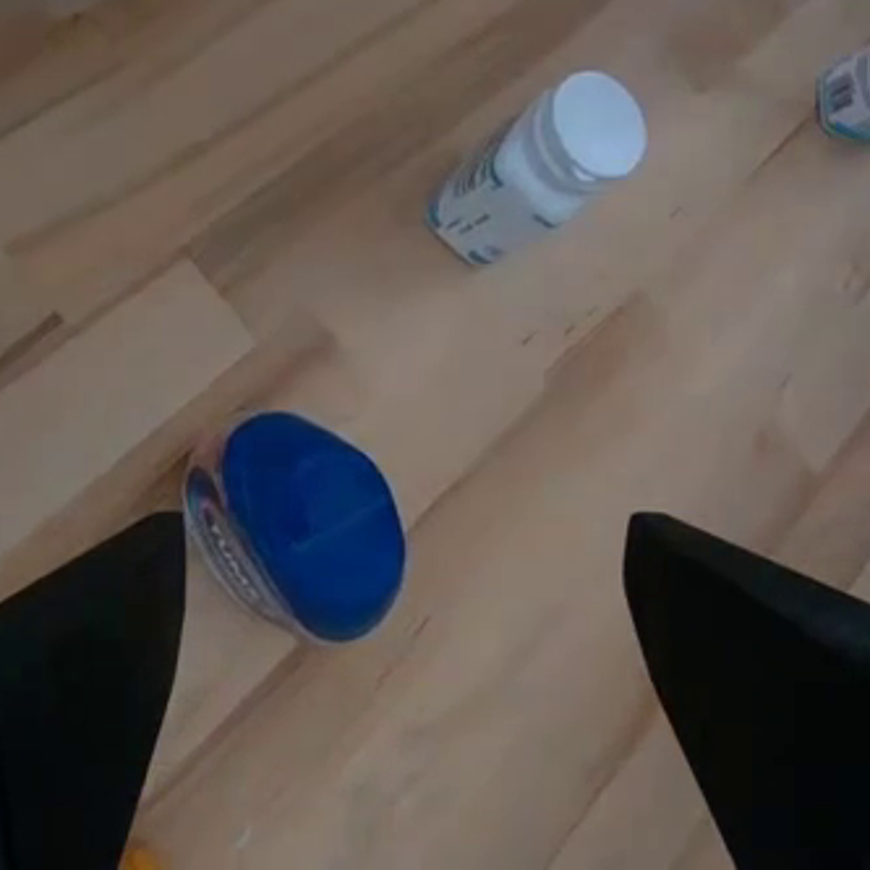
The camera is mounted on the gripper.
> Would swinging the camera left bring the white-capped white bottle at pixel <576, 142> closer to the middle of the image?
No
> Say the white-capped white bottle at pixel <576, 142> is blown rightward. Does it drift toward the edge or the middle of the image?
The edge
